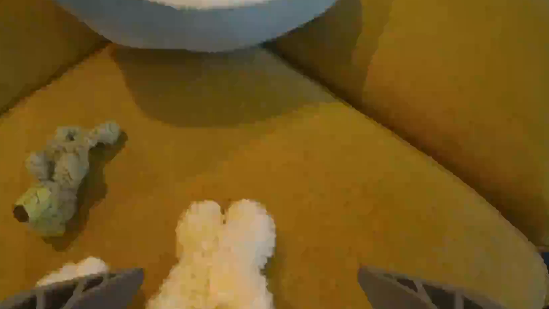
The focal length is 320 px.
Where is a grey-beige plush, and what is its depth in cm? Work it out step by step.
Position in the image: (63, 175)
Edge pixels: (32, 152), (83, 182)
Size in pixels = sqrt((83 - 32)**2 + (182 - 152)**2) = 59 px
Real size ~ 5.8 cm
Depth = focal length * real size / size in pixels = 320 * 5.8 / 59 = 31.5 cm
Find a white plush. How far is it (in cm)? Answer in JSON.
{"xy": [74, 267], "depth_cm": 24.2}
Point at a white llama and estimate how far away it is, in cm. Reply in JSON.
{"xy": [221, 286], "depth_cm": 22.5}
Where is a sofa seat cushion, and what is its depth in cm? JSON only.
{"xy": [332, 175], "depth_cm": 34.0}
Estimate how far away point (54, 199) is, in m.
0.306
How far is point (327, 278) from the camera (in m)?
0.284
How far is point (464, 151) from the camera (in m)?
0.368
